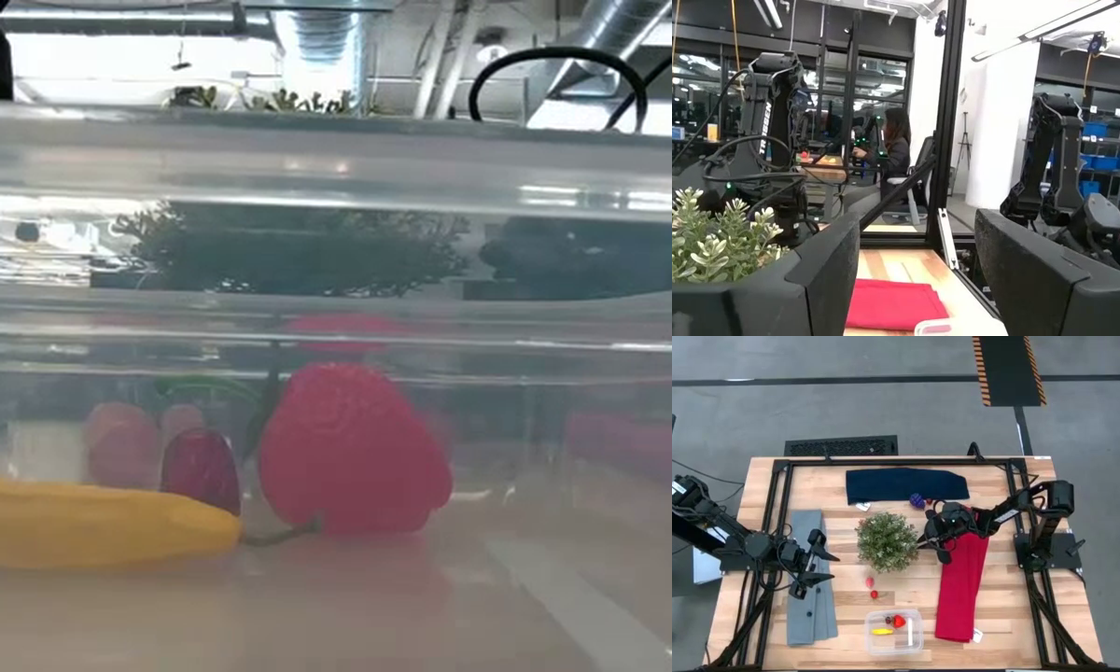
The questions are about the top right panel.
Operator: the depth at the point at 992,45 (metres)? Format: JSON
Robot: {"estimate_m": 4.32}
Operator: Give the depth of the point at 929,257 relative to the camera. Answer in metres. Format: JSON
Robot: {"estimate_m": 0.73}
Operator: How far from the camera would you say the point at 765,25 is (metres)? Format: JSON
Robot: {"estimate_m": 4.01}
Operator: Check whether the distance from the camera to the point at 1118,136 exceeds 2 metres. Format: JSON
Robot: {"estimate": true}
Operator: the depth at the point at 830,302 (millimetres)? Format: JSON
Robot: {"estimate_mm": 70}
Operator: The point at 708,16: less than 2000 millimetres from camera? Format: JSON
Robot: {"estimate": false}
